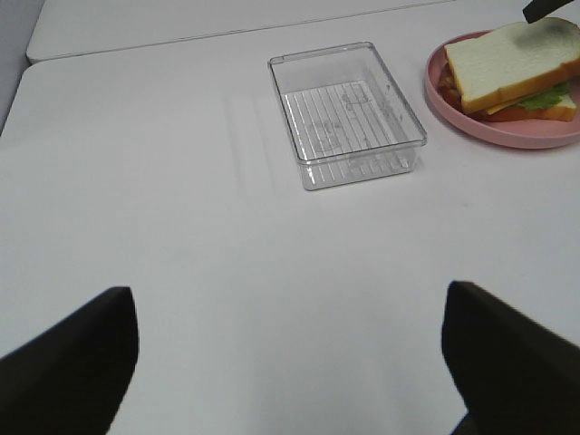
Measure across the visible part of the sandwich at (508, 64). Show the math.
Physical size ≈ 12.0 cm
Endpoints: (508, 24), (508, 120)
Size in pixels = 120 - 24 = 96 px
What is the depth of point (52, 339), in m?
0.09
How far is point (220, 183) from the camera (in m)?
0.49
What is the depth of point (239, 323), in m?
0.38
